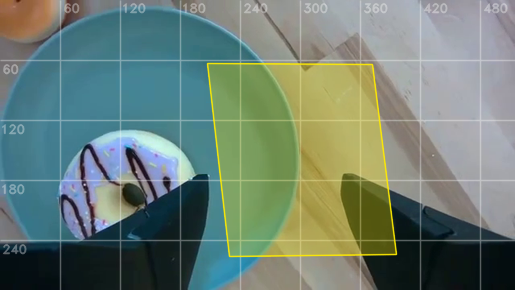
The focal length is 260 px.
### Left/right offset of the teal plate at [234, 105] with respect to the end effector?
left: 2.5 cm

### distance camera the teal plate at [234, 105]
about 17.6 cm

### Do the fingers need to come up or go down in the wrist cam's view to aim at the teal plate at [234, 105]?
up

